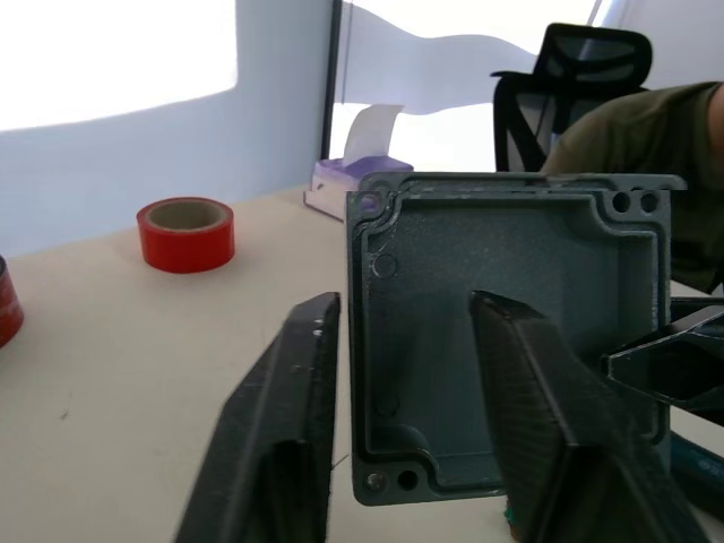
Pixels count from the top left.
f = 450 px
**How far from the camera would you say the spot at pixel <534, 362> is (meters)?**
0.07 m

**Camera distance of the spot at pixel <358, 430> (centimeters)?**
11 cm

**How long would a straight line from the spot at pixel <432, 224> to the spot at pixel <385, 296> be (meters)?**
0.02 m

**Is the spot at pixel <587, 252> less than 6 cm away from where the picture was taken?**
no

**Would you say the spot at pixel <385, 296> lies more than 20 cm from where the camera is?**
no

